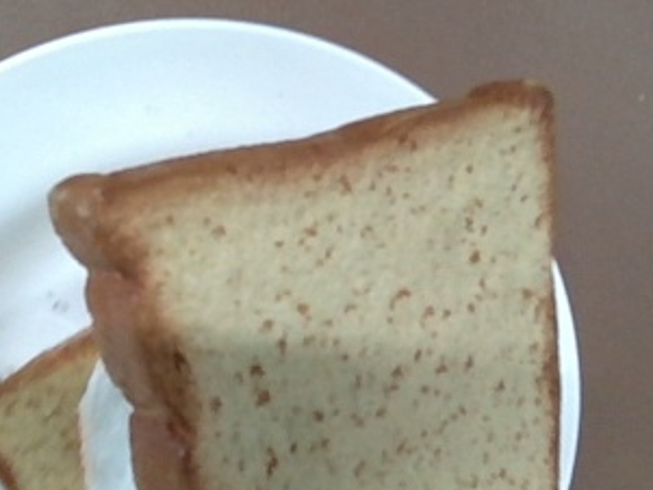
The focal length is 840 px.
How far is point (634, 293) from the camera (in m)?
0.292
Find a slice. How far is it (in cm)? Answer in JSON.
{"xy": [324, 306], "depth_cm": 15.5}
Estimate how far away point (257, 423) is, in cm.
15.3
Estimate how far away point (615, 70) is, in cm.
27.7
